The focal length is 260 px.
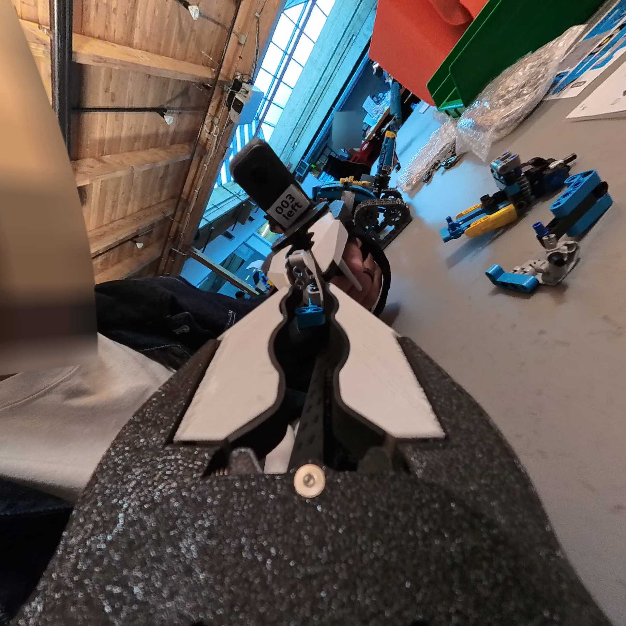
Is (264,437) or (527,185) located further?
(527,185)

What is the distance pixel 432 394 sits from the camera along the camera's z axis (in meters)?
0.07

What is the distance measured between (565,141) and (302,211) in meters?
0.24

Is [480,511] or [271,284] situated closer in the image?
[480,511]

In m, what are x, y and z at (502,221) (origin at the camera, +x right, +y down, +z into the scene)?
(0.162, -0.078, 0.224)

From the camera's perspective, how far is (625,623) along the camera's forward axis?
0.08 metres

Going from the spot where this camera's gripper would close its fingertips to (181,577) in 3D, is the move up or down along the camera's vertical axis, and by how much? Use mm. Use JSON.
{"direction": "down", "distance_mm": 56}

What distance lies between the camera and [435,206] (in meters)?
0.40

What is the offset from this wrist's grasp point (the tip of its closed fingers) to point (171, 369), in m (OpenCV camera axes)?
(-0.188, 0.091, 0.199)

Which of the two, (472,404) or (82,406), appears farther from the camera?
(82,406)

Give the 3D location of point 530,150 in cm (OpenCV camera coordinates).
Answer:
(22.2, -16.6, 26.8)

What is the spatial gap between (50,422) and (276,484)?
31.1 centimetres

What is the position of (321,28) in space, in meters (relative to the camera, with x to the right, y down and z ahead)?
(0.170, -5.382, 4.975)

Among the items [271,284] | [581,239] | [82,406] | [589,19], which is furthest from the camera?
[271,284]

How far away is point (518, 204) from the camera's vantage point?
0.22 meters

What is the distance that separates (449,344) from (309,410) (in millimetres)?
171

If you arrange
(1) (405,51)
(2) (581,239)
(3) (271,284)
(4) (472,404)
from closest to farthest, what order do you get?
(4) (472,404) → (2) (581,239) → (1) (405,51) → (3) (271,284)

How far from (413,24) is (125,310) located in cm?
74.4

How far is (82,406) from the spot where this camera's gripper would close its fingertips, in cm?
27.5

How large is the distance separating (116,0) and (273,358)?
4.33 metres

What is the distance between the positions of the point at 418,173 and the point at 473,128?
203 millimetres

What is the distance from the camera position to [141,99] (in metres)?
3.44

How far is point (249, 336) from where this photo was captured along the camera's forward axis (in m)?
0.10

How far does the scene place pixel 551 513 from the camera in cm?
10.4

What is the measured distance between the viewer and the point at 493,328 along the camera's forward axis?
0.586 ft

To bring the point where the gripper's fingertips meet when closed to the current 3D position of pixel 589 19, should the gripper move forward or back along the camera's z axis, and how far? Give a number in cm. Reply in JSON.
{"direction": "forward", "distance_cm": 17.6}

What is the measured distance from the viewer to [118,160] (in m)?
3.55
